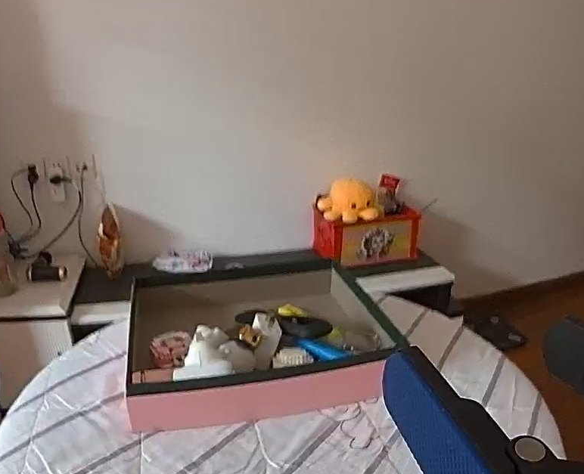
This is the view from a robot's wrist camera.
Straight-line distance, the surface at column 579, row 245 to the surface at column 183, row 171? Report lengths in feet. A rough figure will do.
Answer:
7
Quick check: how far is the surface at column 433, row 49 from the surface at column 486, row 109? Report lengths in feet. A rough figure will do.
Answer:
1
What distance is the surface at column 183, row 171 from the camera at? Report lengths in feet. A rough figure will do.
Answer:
5
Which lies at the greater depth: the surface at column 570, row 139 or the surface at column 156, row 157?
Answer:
surface at column 570, row 139
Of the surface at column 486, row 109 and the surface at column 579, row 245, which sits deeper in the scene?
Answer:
surface at column 579, row 245
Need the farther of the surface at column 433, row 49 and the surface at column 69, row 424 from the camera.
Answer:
surface at column 433, row 49
